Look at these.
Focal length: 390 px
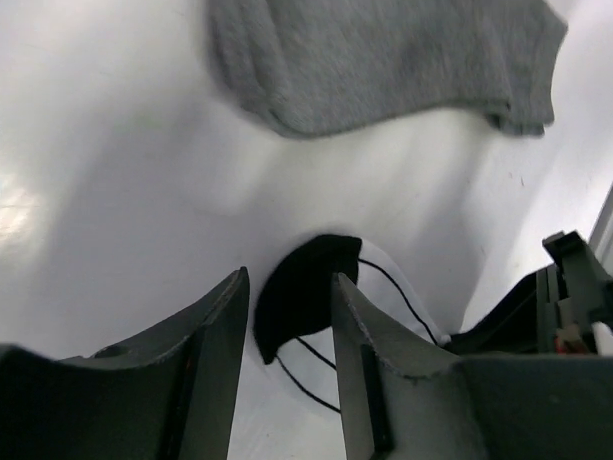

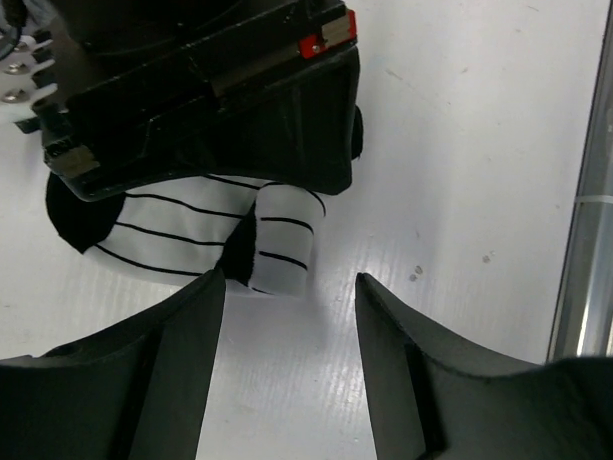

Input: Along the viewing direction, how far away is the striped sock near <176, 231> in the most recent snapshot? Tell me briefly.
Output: Approximately 18.8 centimetres.
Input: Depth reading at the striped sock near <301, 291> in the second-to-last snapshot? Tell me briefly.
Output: Close to 18.8 centimetres.
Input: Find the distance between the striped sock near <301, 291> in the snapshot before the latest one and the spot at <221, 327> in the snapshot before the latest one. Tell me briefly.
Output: Looks like 9.0 centimetres.
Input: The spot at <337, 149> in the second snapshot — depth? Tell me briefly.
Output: I'd say 16.9 centimetres.
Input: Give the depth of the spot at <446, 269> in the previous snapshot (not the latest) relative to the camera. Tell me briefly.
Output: 24.2 centimetres or so.
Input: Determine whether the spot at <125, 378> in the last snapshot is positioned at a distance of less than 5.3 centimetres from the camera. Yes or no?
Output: No.
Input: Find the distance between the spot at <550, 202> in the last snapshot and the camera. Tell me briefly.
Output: I'd estimate 21.9 centimetres.
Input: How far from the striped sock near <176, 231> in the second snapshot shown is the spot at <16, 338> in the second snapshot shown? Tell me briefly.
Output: I get 10.4 centimetres.
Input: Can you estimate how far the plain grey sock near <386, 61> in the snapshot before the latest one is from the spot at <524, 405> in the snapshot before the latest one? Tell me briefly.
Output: About 18.7 centimetres apart.
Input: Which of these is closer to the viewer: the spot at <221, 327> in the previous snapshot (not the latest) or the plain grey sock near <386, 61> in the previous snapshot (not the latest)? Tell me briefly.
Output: The spot at <221, 327> in the previous snapshot (not the latest) is the nearer one.
